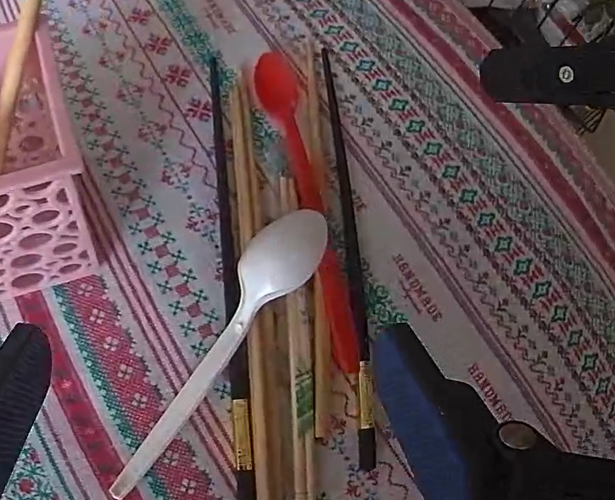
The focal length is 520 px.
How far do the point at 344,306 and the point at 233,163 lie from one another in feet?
0.321

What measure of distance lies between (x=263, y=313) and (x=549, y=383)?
6.50 inches

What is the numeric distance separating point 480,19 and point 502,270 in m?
0.392

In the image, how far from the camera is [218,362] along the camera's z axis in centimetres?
22.7

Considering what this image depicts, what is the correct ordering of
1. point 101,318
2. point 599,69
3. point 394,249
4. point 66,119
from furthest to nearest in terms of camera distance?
point 394,249, point 101,318, point 66,119, point 599,69

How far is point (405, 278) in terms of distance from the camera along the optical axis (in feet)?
0.902

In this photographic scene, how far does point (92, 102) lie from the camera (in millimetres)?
271

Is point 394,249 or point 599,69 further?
point 394,249

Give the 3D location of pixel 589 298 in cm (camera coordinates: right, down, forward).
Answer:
(17.7, 3.4, 29.2)

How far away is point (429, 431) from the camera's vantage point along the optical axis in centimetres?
8.9

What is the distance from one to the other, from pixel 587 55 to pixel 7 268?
0.228 m

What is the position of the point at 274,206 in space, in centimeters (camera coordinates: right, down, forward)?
(-1.7, -2.3, 27.3)

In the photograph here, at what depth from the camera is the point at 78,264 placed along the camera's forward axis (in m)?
0.220

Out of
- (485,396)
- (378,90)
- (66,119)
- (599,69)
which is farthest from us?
(378,90)

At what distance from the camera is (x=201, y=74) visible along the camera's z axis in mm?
298

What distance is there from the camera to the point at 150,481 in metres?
0.205

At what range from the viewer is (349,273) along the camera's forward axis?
0.265 m

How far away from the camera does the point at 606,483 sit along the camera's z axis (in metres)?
0.071

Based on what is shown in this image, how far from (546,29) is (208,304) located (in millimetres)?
485

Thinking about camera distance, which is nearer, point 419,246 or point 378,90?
point 419,246

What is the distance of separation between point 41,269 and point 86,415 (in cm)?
6.9

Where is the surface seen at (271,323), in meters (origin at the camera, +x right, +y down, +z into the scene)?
(-0.016, 0.034, 0.243)
